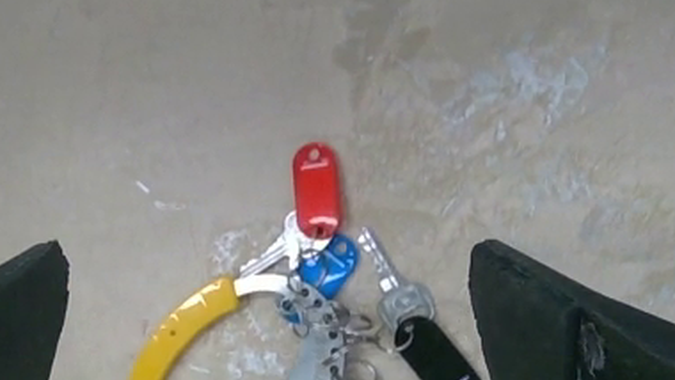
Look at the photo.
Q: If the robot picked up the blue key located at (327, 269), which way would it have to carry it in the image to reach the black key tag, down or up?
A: down
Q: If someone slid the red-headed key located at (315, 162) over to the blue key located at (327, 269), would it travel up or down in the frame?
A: down
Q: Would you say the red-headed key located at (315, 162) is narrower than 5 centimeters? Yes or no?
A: yes
